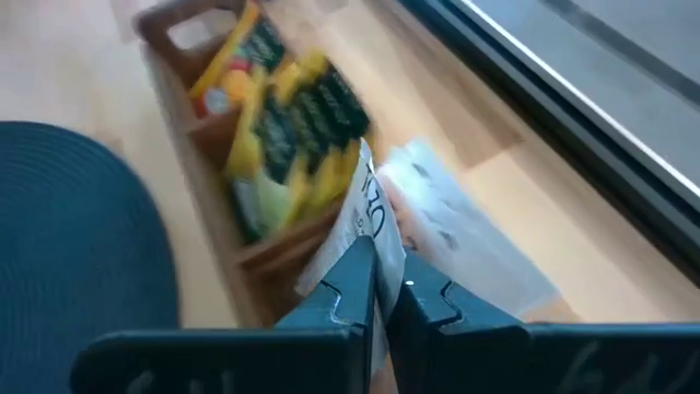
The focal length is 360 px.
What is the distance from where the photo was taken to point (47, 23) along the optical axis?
327 millimetres

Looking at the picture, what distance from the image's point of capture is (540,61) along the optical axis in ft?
0.696

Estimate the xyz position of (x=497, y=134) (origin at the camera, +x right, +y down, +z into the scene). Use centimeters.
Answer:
(8.9, -3.7, 21.1)

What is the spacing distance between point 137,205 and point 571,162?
0.256 metres

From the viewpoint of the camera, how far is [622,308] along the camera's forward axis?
161 mm

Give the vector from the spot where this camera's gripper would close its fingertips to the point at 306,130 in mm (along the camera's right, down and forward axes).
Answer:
(-28, -47, 46)

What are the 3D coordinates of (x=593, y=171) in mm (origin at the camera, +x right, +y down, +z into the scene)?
(131, -14, 188)

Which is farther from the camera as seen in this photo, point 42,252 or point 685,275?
point 42,252

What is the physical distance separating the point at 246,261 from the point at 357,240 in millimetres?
61

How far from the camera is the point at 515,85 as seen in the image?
0.211m

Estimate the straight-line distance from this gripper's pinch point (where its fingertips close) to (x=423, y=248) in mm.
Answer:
19

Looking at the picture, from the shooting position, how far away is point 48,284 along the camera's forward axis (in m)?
0.202

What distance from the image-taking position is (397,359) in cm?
8.4

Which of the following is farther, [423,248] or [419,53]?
[419,53]

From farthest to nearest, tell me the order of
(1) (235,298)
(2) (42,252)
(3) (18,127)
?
1. (3) (18,127)
2. (2) (42,252)
3. (1) (235,298)

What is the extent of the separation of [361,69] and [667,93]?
18.5 centimetres

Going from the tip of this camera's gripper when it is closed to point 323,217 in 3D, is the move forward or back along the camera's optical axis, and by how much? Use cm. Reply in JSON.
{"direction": "forward", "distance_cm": 3.4}

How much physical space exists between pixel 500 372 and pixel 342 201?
0.103m

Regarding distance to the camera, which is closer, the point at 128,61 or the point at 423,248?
the point at 423,248

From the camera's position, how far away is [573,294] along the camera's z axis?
0.166 m

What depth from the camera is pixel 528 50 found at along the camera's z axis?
0.712 ft

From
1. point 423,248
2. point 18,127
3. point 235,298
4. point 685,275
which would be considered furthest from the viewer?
point 18,127

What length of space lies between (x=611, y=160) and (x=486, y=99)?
0.254 ft

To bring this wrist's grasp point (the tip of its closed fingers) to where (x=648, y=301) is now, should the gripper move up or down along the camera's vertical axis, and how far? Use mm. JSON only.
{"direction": "down", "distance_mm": 29}

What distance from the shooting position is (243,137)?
0.171m

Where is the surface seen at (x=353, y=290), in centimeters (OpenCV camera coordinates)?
(0.1, 1.8, 7.1)
